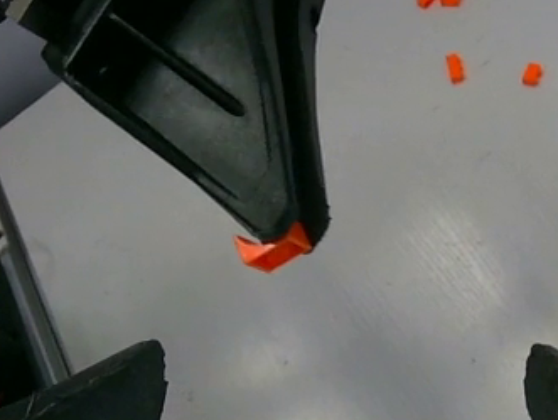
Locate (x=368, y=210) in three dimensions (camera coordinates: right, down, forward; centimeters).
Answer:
(7.2, 0.0, 53.0)

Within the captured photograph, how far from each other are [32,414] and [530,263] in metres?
0.41

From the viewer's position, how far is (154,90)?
0.687ft

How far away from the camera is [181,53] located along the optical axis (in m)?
0.21

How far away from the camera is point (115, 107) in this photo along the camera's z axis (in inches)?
8.11

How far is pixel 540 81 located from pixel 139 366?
46.8 cm

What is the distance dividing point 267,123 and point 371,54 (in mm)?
431

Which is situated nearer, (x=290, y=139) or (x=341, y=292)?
(x=290, y=139)

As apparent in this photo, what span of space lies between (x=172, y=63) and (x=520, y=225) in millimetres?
343

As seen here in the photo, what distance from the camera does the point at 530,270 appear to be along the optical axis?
17.89 inches

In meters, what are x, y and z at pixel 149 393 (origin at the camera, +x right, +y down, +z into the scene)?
(-0.028, 0.039, 0.143)

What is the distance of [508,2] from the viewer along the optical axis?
56.3 centimetres

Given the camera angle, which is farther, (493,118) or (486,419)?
(493,118)

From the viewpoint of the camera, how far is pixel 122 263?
60.8cm

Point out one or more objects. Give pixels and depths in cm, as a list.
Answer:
- table (370, 382): 46.8 cm

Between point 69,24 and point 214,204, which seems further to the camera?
point 214,204

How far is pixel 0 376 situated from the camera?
580 millimetres

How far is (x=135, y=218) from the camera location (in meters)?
0.62
